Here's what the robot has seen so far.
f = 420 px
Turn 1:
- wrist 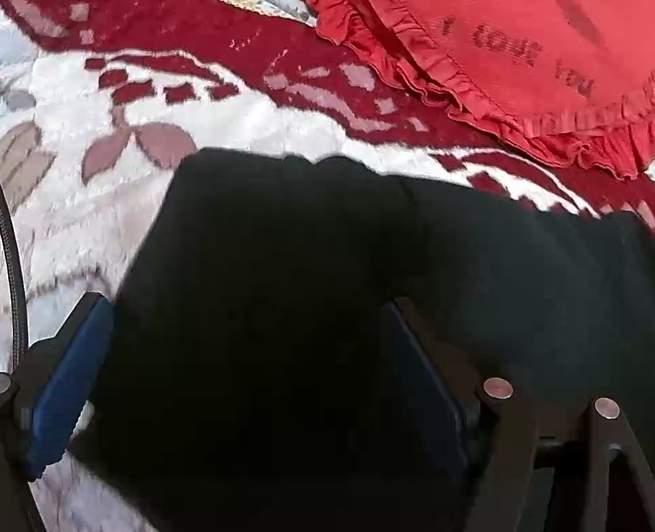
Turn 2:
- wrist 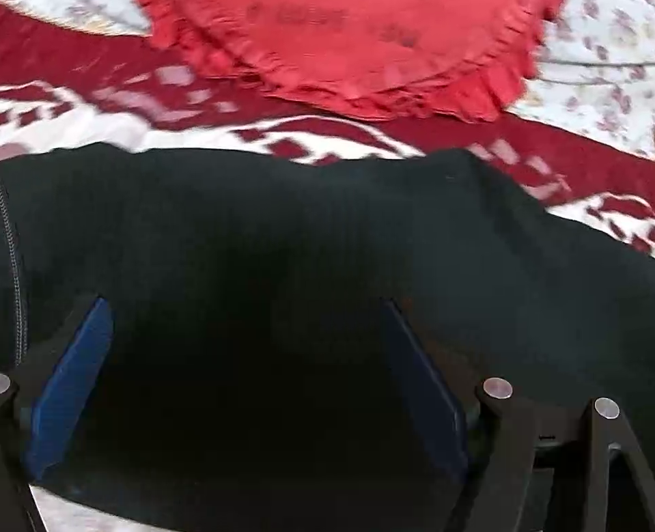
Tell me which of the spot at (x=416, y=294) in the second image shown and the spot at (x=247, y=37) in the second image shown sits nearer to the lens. The spot at (x=416, y=294) in the second image shown is the nearer one.
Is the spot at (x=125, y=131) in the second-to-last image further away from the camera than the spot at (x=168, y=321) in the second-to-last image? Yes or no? Yes
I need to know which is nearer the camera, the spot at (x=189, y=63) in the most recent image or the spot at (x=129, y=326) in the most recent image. It looks like the spot at (x=129, y=326) in the most recent image is nearer.
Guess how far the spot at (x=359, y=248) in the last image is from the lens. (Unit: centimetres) Estimated at 19.2 centimetres.
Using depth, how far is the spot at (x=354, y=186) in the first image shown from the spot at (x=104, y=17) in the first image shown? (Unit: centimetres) That's roughly 26.4 centimetres.
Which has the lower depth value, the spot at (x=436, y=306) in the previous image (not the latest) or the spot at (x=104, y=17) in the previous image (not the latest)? The spot at (x=436, y=306) in the previous image (not the latest) is nearer.
